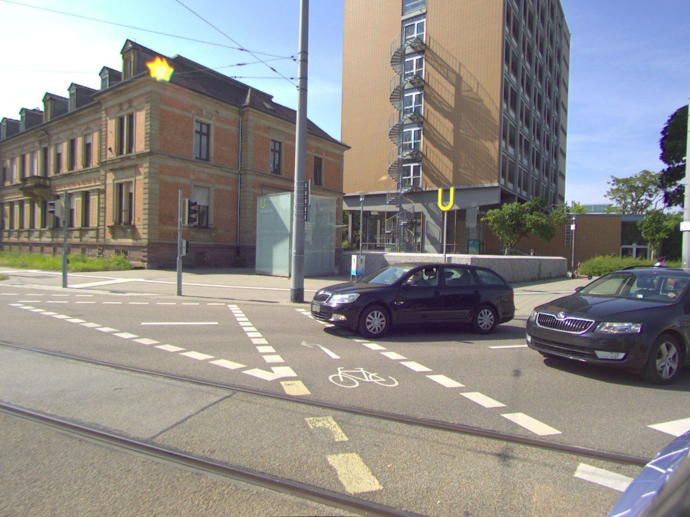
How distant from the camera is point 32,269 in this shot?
72.9 ft

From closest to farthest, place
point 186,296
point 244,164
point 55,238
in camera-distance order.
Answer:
1. point 186,296
2. point 244,164
3. point 55,238

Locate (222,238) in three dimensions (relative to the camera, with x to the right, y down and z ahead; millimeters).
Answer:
(-8375, -1318, 28654)

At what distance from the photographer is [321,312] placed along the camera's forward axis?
28.2ft

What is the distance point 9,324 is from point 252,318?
4.75m

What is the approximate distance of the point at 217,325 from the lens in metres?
8.69

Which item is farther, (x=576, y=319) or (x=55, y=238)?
(x=55, y=238)

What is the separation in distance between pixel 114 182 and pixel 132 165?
2.62 metres

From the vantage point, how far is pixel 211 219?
91.6ft

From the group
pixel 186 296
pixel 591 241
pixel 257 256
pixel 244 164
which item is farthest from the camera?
pixel 591 241

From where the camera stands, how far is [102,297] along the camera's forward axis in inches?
516

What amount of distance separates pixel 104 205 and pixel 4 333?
76.2 ft

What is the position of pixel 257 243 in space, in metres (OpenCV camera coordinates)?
(-4.80, -0.79, 23.16)

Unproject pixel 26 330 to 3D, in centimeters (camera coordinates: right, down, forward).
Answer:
(-555, 120, 712)

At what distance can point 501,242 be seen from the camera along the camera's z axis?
3914 centimetres

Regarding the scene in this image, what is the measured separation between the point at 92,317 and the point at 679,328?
10.3 m

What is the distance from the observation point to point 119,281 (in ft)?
57.4

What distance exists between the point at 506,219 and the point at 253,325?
34.1 meters

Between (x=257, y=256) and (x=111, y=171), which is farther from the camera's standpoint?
(x=111, y=171)

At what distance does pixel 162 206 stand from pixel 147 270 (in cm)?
395

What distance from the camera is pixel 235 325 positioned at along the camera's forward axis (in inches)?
345

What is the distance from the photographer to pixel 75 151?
102ft

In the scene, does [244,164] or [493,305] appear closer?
[493,305]
